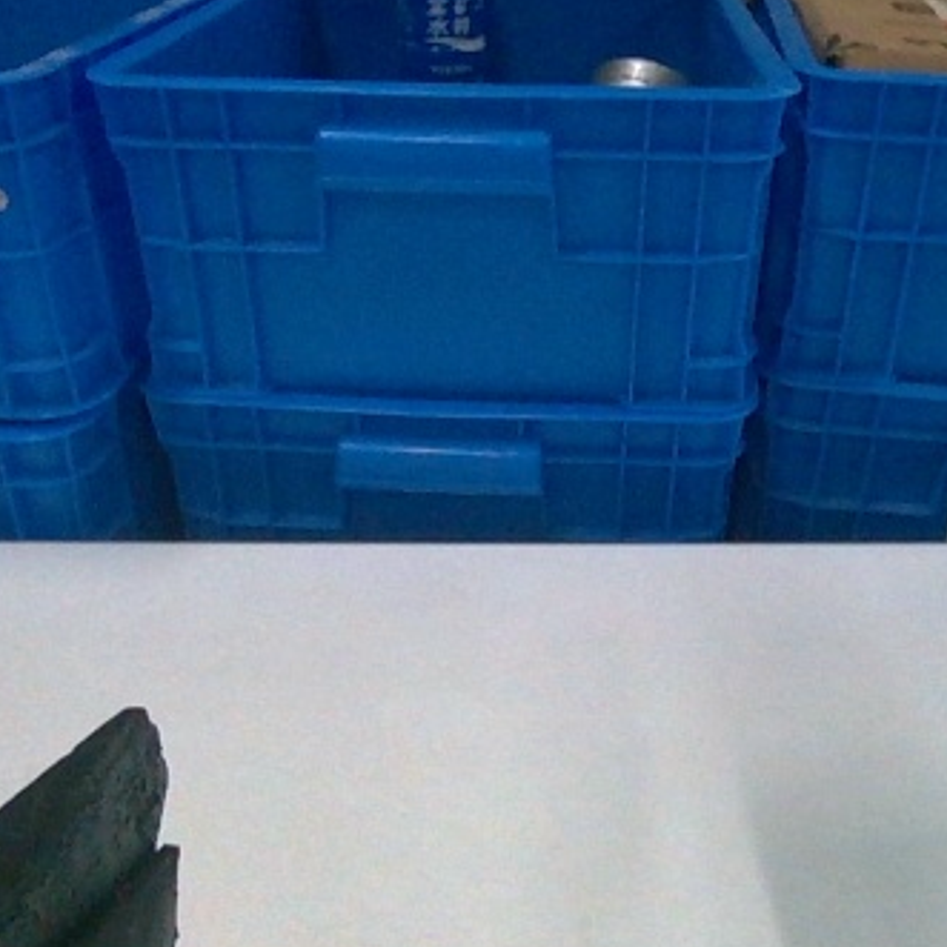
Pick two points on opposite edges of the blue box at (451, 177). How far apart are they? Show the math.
Actual size ≈ 29.1 cm
Opposite edges: (128, 171), (766, 183)
Apparent size = √((766 - 128)² + (183 - 171)²) = 638 px
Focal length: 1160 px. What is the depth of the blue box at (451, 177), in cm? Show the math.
Depth = focal length · actual size / apparent size = 1160 · 29.1 / 638 = 52.9 cm
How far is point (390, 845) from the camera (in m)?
0.409
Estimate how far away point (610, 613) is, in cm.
52.2
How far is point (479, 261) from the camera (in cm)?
54.3
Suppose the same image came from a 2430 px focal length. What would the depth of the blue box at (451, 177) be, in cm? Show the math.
Depth = focal length · actual size / apparent size = 2430 · 29.1 / 638 = 110.8 cm
